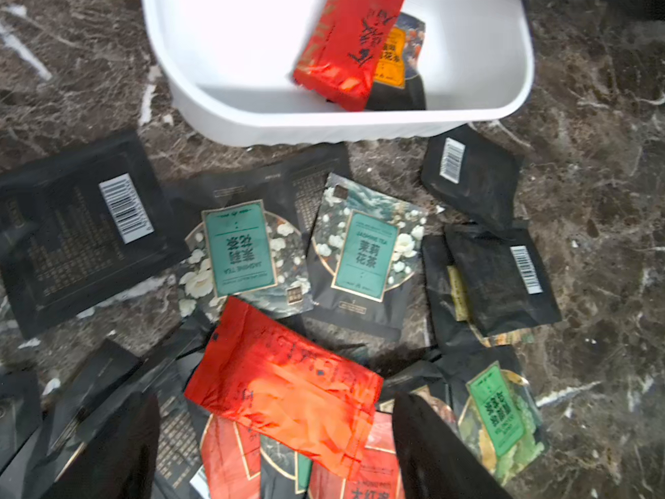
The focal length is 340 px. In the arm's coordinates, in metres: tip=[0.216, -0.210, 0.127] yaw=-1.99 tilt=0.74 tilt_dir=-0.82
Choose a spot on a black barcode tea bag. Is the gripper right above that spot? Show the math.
Black barcode tea bag: pixel (74, 223)
Going straight down, the gripper lands at: (224, 352)
Error right in the image ≈ -0.080 m
Error up in the image ≈ 0.064 m
Image right, in the arm's axes = (cos(yaw), sin(yaw)) = (cos(-1.99), sin(-1.99)) = (-0.407, -0.913)
Image up, in the arm's axes = (-sin(yaw), cos(yaw)) = (0.913, -0.407)
Move = error right × image right + error up × image up = -0.080 × (-0.407, -0.913) + 0.064 × (0.913, -0.407) = (0.091, 0.047) m
New position = tip + move = (0.216, -0.210) + (0.091, 0.047) = (0.307, -0.163) m
Distance to move = √(0.091² + 0.047²) = 0.102 m
Lined up (within 0.02 m)? 0.102 ≥ 0.02, so no
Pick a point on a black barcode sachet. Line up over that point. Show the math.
Black barcode sachet: pixel (121, 197)
Going straight down, the gripper lands at: (224, 352)
Error right in the image ≈ -0.058 m
Error up in the image ≈ 0.079 m
Image right, in the arm's axes = (cos(yaw), sin(yaw)) = (cos(-1.99), sin(-1.99)) = (-0.407, -0.913)
Image up, in the arm's axes = (-sin(yaw), cos(yaw)) = (0.913, -0.407)
Move = error right × image right + error up × image up = -0.058 × (-0.407, -0.913) + 0.079 × (0.913, -0.407) = (0.096, 0.021) m
New position = tip + move = (0.216, -0.210) + (0.096, 0.021) = (0.312, -0.189) m
Distance to move = √(0.096² + 0.021²) = 0.098 m
Already lined up (within 0.02 m)? 0.098 ≥ 0.02, so no
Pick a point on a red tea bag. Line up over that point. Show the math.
Red tea bag: pixel (341, 55)
Going straight down, the gripper lands at: (224, 352)
Error right in the image ≈ 0.073 m
Error up in the image ≈ 0.178 m
Image right, in the arm's axes = (cos(yaw), sin(yaw)) = (cos(-1.99), sin(-1.99)) = (-0.407, -0.913)
Image up, in the arm's axes = (-sin(yaw), cos(yaw)) = (0.913, -0.407)
Move = error right × image right + error up × image up = 0.073 × (-0.407, -0.913) + 0.178 × (0.913, -0.407) = (0.133, -0.139) m
New position = tip + move = (0.216, -0.210) + (0.133, -0.139) = (0.349, -0.349) m
Distance to move = √(0.133² + (-0.139)²) = 0.192 m
Already lined up (within 0.02 m)? 0.192 ≥ 0.02, so no
